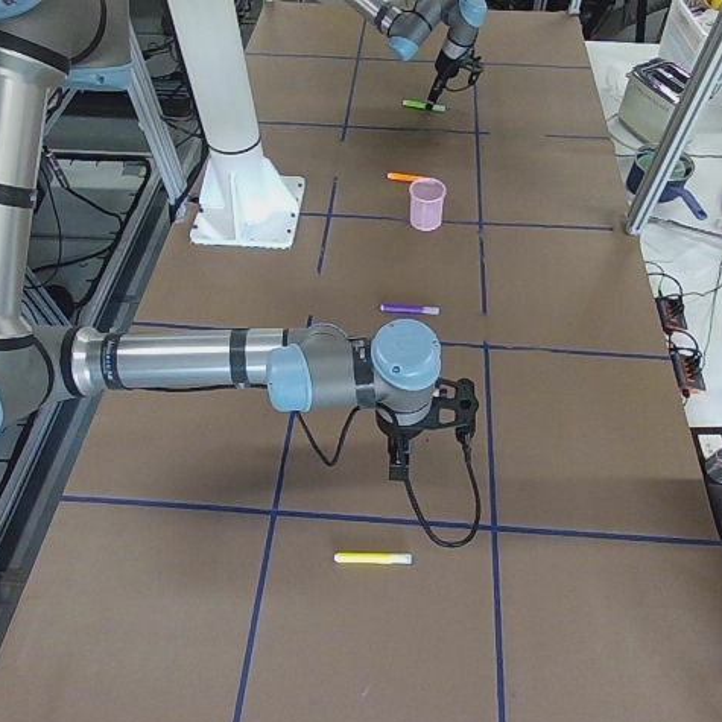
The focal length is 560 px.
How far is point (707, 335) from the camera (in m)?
1.382
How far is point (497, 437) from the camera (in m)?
1.115
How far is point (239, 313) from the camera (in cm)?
129.3
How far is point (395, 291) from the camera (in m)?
1.338
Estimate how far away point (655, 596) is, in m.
0.943
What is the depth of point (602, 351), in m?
1.231
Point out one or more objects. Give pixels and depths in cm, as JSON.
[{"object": "yellow highlighter pen", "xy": [385, 558], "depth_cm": 97.2}, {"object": "orange highlighter pen", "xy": [391, 175], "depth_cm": 157.4}, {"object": "pink translucent pen holder", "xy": [426, 201], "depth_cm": 139.1}, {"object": "blue saucepan with lid", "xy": [675, 187], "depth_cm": 160.5}, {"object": "white chrome toaster", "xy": [652, 91], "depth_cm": 174.5}]
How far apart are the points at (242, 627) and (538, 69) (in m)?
1.908
